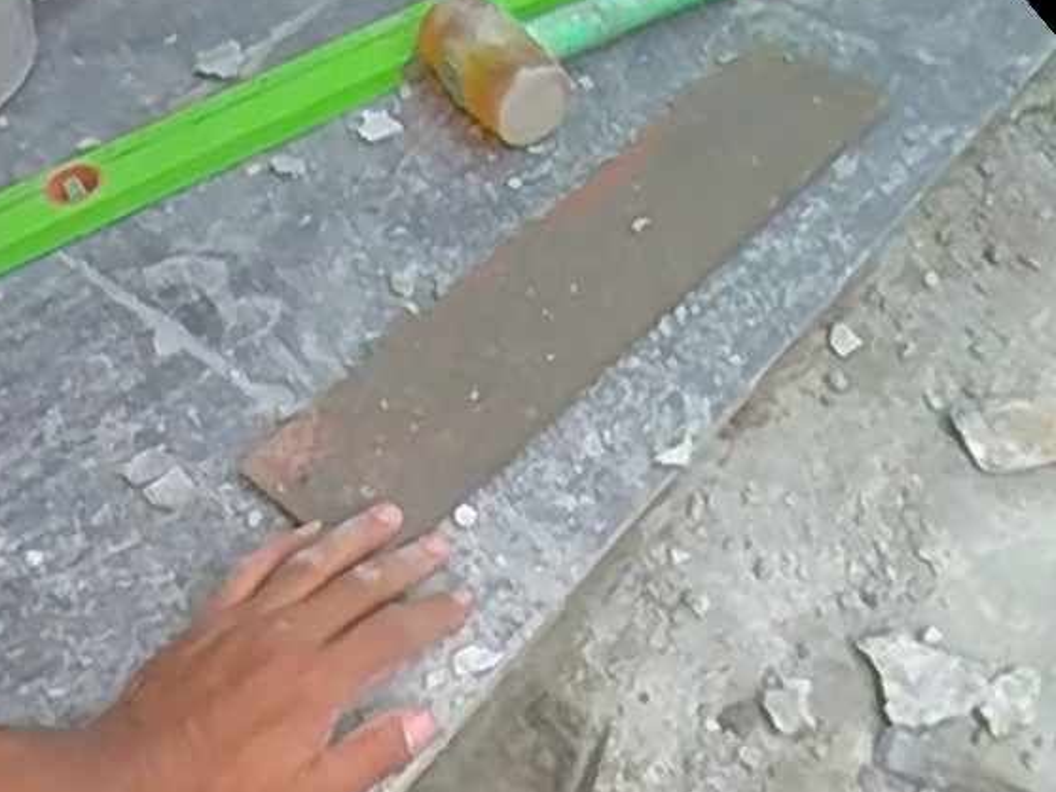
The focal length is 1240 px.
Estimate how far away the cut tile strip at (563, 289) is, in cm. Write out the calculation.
Endpoints: (308, 519), (825, 67)
True size ~ 34.4 cm
Size in pixels = sqrt((825 - 308)**2 + (519 - 67)**2) = 687 px
Depth = focal length * true size / size in pixels = 1240 * 34.4 / 687 = 62.1 cm
